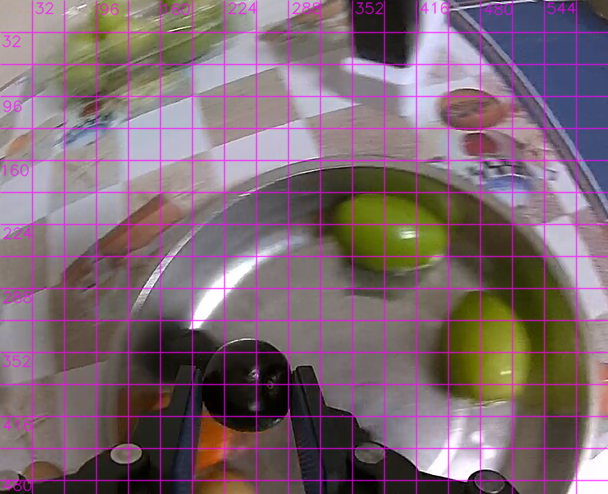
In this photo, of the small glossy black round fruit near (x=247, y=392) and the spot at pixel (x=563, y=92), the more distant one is the spot at pixel (x=563, y=92).
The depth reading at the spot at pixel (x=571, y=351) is 15.6 centimeters.
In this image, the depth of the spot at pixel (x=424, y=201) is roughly 20.3 centimeters.
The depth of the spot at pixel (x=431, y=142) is 24.3 centimeters.
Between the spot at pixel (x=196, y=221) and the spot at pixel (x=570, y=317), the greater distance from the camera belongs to the spot at pixel (x=196, y=221).
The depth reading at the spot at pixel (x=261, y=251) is 21.9 centimeters.
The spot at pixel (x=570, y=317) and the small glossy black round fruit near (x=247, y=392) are 15.2 centimeters apart.
